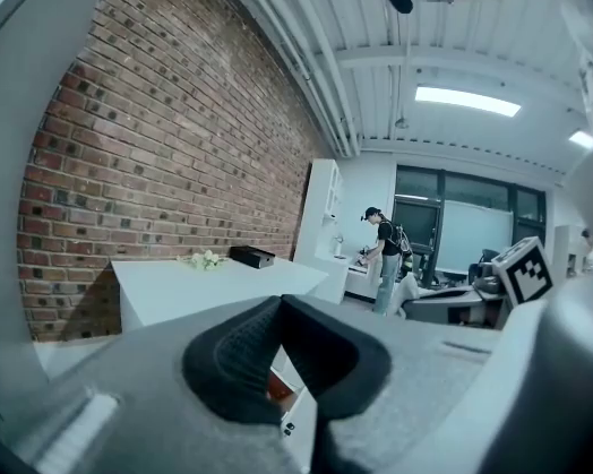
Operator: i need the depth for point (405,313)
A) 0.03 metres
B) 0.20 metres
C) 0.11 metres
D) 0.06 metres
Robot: B)
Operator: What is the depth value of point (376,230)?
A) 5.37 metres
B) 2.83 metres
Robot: B)
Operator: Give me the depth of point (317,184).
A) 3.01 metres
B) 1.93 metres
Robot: B)
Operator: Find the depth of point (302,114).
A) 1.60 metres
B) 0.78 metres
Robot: A)
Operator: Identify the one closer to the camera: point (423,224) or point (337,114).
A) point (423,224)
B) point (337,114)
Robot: B)
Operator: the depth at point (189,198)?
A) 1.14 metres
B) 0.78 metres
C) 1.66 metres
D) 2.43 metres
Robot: B)
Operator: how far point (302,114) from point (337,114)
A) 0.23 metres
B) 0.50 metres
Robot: B)
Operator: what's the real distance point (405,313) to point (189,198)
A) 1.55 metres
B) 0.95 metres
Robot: B)
